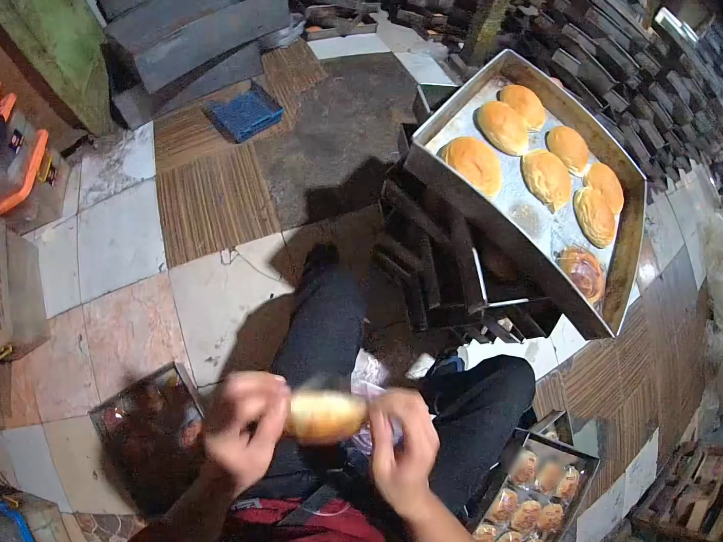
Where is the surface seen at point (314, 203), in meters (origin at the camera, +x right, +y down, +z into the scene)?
(-0.149, -0.217, 0.991)

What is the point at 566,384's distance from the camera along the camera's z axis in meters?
0.936

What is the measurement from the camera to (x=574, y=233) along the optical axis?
1.471 ft

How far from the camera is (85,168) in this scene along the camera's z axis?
91.0 centimetres

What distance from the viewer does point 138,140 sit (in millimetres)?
980

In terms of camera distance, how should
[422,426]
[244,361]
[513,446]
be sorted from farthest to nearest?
1. [244,361]
2. [513,446]
3. [422,426]

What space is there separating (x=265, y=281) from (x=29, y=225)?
112.7cm

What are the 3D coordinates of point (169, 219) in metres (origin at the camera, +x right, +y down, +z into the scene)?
(-0.638, -0.184, 0.911)

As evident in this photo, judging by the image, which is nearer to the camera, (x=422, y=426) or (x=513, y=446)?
(x=422, y=426)

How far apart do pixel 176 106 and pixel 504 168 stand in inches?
48.71

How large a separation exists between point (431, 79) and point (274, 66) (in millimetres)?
719

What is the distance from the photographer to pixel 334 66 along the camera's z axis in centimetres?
122.6

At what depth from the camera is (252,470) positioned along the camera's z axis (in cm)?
21.3

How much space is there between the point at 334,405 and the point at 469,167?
34.9cm

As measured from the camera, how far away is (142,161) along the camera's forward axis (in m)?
0.959

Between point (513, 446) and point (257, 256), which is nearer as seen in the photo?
point (513, 446)

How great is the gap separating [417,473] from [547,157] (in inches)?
19.90

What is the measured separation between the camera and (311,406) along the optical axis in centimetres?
23.6

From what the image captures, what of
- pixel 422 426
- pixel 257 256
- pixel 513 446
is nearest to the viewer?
pixel 422 426

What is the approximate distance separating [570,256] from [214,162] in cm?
109.3

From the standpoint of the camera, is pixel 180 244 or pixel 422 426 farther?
pixel 180 244

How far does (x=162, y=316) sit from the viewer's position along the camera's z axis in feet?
2.700

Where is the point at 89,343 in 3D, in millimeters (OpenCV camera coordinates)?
(-913, 242, 749)
